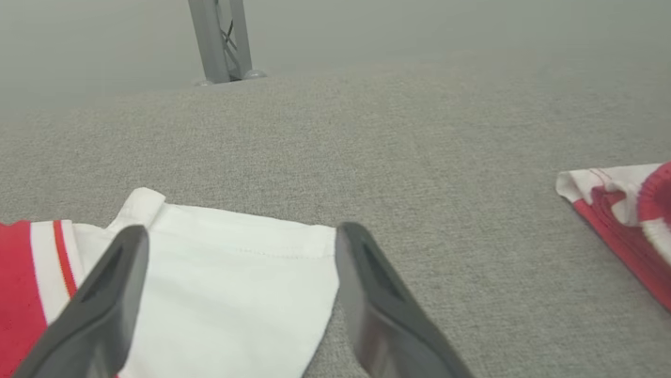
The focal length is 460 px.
The distance from the camera to pixel (216, 360) is 0.160 meters.
Looking at pixel (28, 22) and pixel (556, 260), what sits nearer the lens is pixel (556, 260).
The estimated distance from pixel (275, 66) to pixel (216, 360) is 0.569 meters.
Depth-wise, of pixel (381, 307) and pixel (58, 55), the nearer is pixel (381, 307).
Pixel (275, 66) appears at a camera distance of 0.674 meters.
